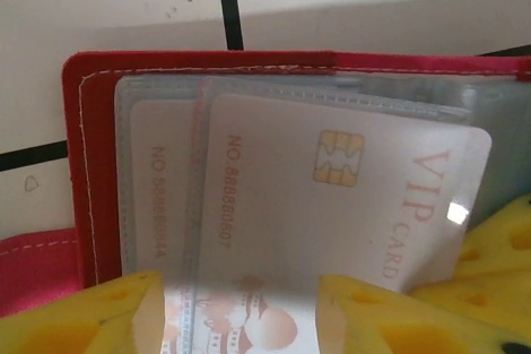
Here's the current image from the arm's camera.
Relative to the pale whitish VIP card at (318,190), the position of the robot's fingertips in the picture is lower.
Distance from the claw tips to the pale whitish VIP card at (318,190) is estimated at 2.7 centimetres.
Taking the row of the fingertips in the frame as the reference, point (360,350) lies below it.
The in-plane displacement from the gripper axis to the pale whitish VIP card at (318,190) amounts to 1.6 centimetres to the right and 2.1 centimetres up.
